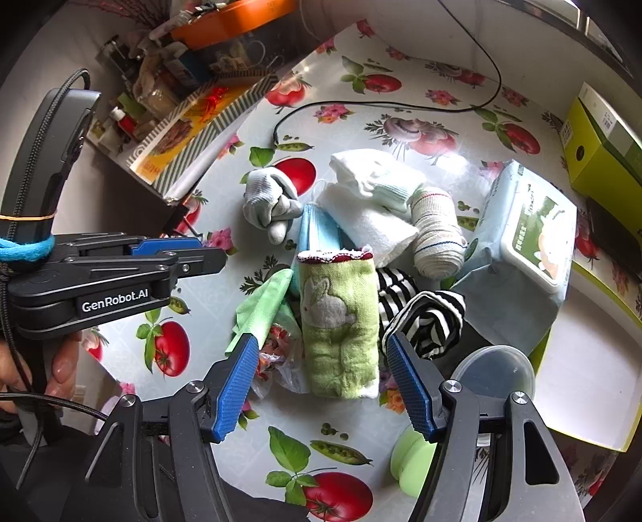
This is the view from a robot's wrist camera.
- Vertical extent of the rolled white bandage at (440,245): 5 centimeters
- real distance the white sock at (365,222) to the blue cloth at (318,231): 4 centimeters
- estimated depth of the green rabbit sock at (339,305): 16 centimeters
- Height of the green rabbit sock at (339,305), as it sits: 7 centimeters
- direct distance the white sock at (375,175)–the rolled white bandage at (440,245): 8 centimeters
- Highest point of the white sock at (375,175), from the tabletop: 6 centimeters
